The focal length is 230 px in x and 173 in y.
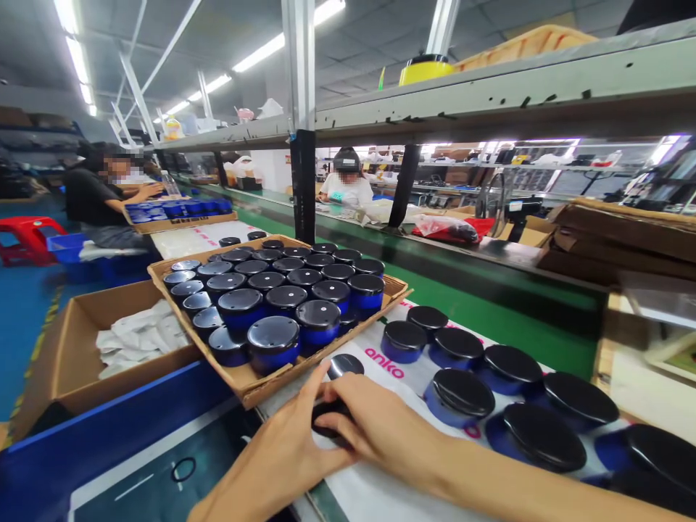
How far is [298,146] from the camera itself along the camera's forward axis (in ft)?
1.56

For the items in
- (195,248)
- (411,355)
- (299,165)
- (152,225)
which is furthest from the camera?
(152,225)

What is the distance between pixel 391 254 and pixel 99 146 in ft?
5.71

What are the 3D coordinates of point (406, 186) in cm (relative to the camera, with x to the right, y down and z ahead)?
(21.0, -35.7, 83.5)

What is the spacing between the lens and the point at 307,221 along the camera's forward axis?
1.904 ft

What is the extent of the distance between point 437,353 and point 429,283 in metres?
0.30

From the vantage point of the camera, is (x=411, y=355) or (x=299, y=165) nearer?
(x=411, y=355)

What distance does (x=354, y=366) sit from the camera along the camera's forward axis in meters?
0.31

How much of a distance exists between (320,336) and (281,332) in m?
0.06

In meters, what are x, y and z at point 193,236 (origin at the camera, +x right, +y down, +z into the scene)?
(-0.572, -0.118, 0.793)

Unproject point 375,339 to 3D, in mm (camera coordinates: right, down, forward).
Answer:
(42, 166, 367)

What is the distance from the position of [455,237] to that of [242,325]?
0.81 meters

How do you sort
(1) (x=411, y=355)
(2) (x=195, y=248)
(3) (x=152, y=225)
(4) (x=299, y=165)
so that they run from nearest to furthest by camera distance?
(1) (x=411, y=355), (4) (x=299, y=165), (2) (x=195, y=248), (3) (x=152, y=225)

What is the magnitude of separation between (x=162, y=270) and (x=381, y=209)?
34.22 inches

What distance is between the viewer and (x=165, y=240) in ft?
2.49

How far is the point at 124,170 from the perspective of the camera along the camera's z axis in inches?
47.64

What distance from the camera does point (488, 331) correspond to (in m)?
0.42

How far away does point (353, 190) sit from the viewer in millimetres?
1561

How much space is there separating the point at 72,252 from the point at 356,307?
8.079 feet

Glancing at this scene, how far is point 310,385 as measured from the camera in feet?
0.74

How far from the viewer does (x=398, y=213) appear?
884 millimetres

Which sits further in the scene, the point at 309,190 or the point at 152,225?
the point at 152,225

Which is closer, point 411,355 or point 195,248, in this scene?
point 411,355
